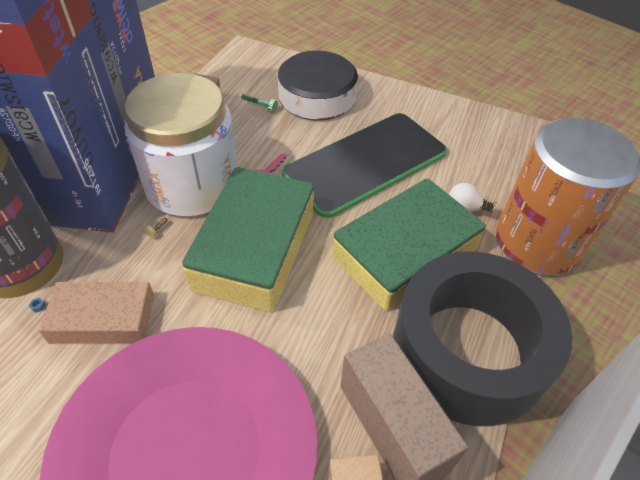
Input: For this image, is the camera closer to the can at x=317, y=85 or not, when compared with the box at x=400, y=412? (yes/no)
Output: no
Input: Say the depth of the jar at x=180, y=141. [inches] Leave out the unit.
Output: 16.1
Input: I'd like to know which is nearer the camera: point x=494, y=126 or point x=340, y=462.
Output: point x=340, y=462
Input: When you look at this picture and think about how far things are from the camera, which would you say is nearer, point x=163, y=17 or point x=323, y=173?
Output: point x=323, y=173
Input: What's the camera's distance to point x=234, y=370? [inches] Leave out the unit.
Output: 14.7
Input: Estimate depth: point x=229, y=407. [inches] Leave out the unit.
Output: 14.3
